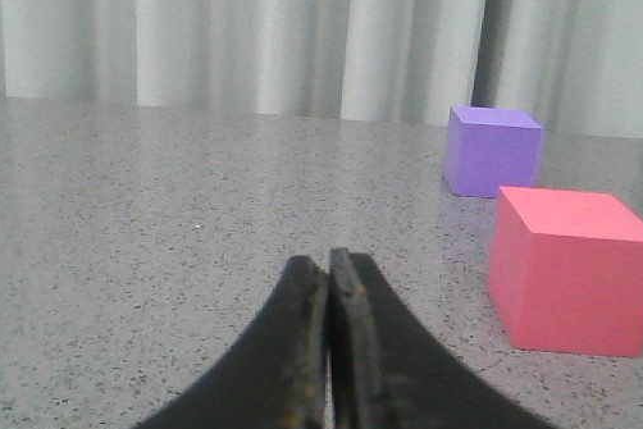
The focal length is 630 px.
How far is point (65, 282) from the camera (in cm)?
32.8
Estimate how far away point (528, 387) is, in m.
0.270
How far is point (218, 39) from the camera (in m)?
0.720
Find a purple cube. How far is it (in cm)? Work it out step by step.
Position in the image: (495, 144)
Opposite edges: (446, 149), (538, 157)
Size in the image = √((538 - 446)² + (157 - 149)²) = 92 px
Physical size ≈ 7.1 cm
Distance = focal length · physical size / size in the image = 630 · 7.1 / 92 = 48.6 cm
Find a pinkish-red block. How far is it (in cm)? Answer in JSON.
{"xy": [574, 265], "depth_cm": 28.4}
